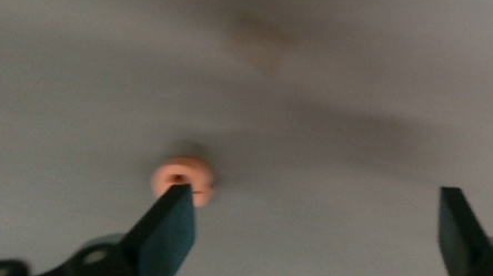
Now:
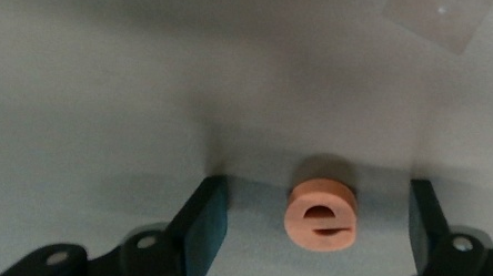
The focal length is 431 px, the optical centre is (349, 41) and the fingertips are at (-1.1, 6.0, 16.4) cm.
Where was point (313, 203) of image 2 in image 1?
[171, 171]
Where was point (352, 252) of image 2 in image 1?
[209, 209]
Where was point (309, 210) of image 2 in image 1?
[167, 177]
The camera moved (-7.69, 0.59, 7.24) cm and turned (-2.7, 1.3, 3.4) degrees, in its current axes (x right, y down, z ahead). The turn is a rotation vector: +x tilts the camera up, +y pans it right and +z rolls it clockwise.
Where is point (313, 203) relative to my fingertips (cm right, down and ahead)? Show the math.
Match in image 1: (171, 171)
Lens distortion: small
Without the rotation = (171, 171) rotated by (2.7, -1.3, -3.4) degrees = (169, 161)
Parallax in x = 169 - 313 = -144 px
Pixels from centre = 169 - 349 = -180 px
Depth = (focal length * move right - pixels from centre * move ahead) / parallax = (431 * (-7.69) - (-180) * 7.24) / (-144) = (-3314.39 - (-1303.2)) / (-144) = -2011.19 / (-144) = 14.0 cm
Right of the camera = (x - centre x) * depth / focal length = (313 - 349) * 14.0 / 431 = -1.2 cm
Down from the camera = (y - centre y) * depth / focal length = (203 - 41) * 14.0 / 431 = 5.3 cm
Offset = (right, down, depth) - fingertips = (-1.2, 5.3, 14.0) - (-1.1, 6.0, 16.4) = (-0.1, -0.7, -2.4) cm
If I closed now, would that point be between the fingertips? yes
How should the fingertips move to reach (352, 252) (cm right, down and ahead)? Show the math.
Match in image 1: (209, 209)
Lens distortion: small
Without the rotation = (209, 209) rotated by (2.7, -1.3, -3.4) degrees = (210, 195)
Parallax in x = 210 - 352 = -142 px
Pixels from centre = 210 - 349 = -139 px
Depth = (focal length * move right - pixels from centre * move ahead) / parallax = (431 * (-7.69) - (-139) * 7.24) / (-142) = (-3314.39 - (-1006.36)) / (-142) = -2308.03 / (-142) = 16.3 cm
Right of the camera = (x - centre x) * depth / focal length = (352 - 349) * 16.3 / 431 = 0.1 cm
Down from the camera = (y - centre y) * depth / focal length = (252 - 41) * 16.3 / 431 = 8.0 cm
Offset = (right, down, depth) - fingertips = (0.1, 8.0, 16.3) - (-1.1, 6.0, 16.4) = (1.2, 2.0, -0.1) cm
If I closed now, would that point be between the fingertips? no
